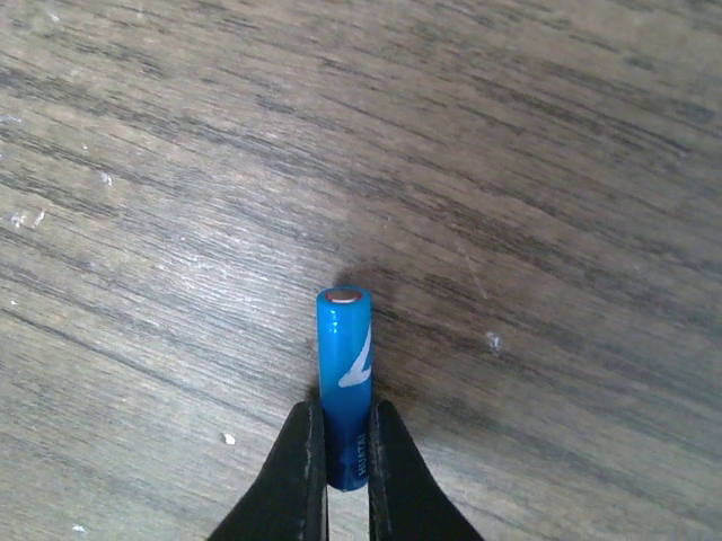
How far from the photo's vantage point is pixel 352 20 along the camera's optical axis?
71 mm

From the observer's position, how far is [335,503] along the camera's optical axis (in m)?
0.11

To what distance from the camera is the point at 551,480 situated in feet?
0.31

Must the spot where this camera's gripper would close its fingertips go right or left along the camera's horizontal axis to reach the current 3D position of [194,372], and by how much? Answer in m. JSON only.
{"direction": "left", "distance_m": 0.039}

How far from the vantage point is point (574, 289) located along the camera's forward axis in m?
0.08

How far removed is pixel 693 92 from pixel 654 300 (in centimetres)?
3.5

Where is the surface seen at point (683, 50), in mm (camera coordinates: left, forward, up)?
(-49, 66, 33)

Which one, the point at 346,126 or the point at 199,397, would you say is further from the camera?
the point at 199,397

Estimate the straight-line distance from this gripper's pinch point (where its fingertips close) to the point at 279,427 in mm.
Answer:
21

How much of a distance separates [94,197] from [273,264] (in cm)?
4.0

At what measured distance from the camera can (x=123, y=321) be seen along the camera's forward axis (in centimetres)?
9.9

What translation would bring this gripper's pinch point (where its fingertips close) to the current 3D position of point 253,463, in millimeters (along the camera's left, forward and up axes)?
(27, 12, -13)

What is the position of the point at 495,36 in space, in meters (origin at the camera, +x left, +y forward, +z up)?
(-0.022, 0.069, 0.037)

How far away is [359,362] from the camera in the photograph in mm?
82

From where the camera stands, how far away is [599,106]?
0.229ft

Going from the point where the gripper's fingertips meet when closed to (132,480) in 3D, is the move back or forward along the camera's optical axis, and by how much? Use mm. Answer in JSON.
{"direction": "forward", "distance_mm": 21}

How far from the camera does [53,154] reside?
0.287 ft

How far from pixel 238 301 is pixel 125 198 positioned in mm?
31

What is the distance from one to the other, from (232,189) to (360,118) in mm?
28

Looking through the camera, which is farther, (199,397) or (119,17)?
(199,397)

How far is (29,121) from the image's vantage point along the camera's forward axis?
0.282 ft

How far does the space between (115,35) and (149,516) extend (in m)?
0.12

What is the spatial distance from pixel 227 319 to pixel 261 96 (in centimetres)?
4.6

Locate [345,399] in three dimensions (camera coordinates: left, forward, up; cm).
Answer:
(0.2, 8.4, -2.5)

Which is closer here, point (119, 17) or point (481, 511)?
point (119, 17)
